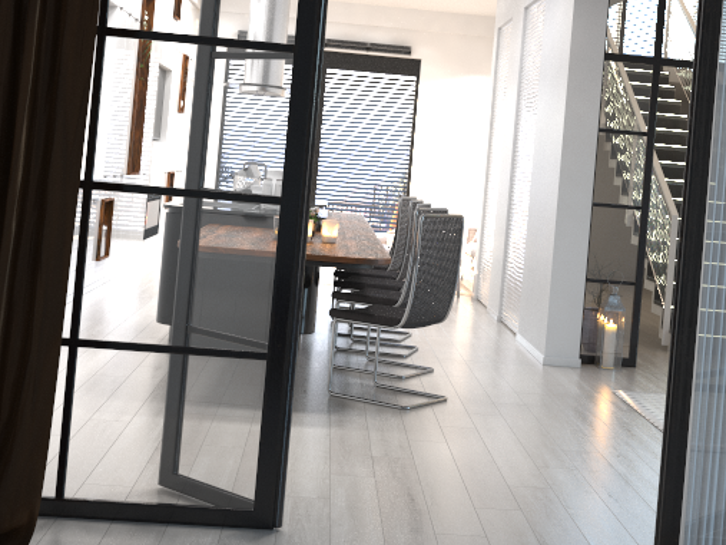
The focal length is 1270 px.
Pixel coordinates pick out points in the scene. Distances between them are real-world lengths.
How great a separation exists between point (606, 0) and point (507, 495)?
4.43 m

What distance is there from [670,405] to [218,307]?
5.20 feet

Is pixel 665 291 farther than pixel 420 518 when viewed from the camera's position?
Yes

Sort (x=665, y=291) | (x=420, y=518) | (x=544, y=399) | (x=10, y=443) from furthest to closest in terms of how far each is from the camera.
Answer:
(x=665, y=291) > (x=544, y=399) > (x=420, y=518) > (x=10, y=443)

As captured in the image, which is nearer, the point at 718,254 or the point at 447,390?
the point at 718,254

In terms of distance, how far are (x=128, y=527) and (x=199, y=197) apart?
1098 mm

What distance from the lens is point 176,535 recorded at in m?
4.26

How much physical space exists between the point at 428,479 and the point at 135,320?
1.53 metres

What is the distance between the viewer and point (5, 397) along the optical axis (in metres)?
3.97

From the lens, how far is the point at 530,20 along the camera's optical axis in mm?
10471

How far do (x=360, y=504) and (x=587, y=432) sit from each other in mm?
1998

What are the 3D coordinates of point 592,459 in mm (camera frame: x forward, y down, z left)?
(5817, 844, -1041)

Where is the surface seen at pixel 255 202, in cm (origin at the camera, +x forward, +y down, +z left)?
(429, -23, 36)

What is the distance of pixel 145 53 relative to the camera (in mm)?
4244

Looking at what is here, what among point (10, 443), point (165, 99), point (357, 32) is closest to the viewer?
point (10, 443)

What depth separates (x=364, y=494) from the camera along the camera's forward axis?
16.2 ft

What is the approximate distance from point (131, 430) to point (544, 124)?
5.55 m

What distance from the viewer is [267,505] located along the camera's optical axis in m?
4.38

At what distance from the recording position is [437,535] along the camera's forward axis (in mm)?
4459

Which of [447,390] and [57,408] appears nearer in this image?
[57,408]

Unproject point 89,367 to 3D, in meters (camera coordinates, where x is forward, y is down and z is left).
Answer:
(4.33, 0.31, 0.90)

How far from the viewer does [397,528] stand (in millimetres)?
4511

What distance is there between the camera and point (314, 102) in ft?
13.9
